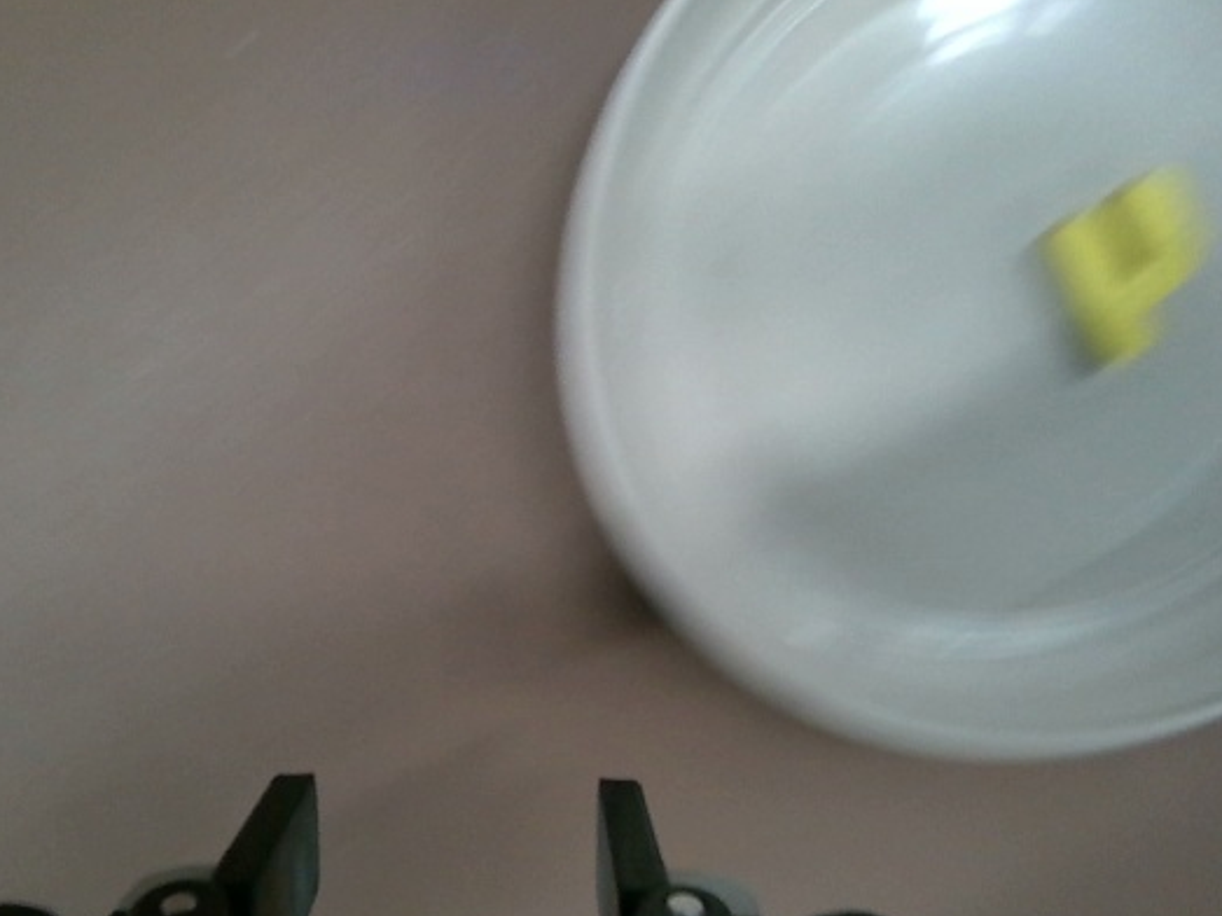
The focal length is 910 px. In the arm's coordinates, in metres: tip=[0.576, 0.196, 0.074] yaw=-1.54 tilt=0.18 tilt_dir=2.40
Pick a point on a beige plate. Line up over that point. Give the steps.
Beige plate: at (702, 522)
Where the gripper would land: (512, 654)
Error right in the image ≈ 0.047 m
Error up in the image ≈ 0.042 m
Image right, in the arm's axes = (cos(yaw), sin(yaw)) = (cos(-1.54), sin(-1.54)) = (0.031, -1.000)
Image up, in the arm's axes = (-sin(yaw), cos(yaw)) = (1.000, 0.031)
Move = error right · image right + error up · image up = 0.047 · (0.031, -1.000) + 0.042 · (1.000, 0.031) = (0.043, -0.046) m
Target = tip + move = (0.576, 0.196) + (0.043, -0.046) = (0.619, 0.150) m
Length of the move = √(0.043² + (-0.046)²) = 0.063 m
Lined up to begin with (within 0.02 m)? 0.063 ≥ 0.02, so no
